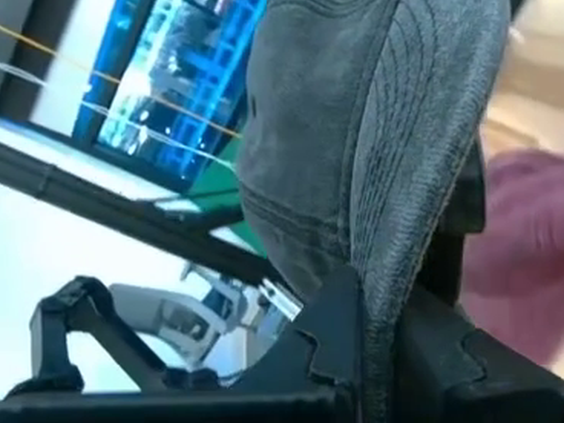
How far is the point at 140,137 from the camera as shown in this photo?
3.50m

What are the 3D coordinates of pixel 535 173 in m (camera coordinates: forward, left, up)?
(0.365, -0.195, 0.029)

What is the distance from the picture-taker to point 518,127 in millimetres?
471

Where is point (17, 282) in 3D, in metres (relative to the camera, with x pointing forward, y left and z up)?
(2.929, 1.477, -0.399)

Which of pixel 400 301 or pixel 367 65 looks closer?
pixel 400 301

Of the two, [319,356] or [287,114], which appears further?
[287,114]

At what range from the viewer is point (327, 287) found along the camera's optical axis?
0.302 feet

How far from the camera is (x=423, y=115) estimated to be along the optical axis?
93 millimetres

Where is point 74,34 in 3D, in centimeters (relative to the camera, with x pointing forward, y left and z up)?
(318.1, 128.7, 110.7)

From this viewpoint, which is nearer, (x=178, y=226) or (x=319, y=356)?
(x=319, y=356)

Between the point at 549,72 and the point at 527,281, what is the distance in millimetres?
248

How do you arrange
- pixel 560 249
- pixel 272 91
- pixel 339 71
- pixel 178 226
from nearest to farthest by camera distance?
pixel 339 71
pixel 272 91
pixel 560 249
pixel 178 226

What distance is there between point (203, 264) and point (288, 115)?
0.55m

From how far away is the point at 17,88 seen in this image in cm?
332.5

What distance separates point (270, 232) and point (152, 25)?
11.010 ft

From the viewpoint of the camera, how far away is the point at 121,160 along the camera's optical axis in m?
3.57

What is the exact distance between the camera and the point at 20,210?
3.12 metres

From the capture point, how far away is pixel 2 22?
3089 mm

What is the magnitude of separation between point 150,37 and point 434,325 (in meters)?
3.43

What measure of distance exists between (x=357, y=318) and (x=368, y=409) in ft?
0.06

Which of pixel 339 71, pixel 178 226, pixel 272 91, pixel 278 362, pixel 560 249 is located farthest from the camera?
pixel 178 226

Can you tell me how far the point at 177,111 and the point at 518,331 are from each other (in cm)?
330.7

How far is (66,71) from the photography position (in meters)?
3.28
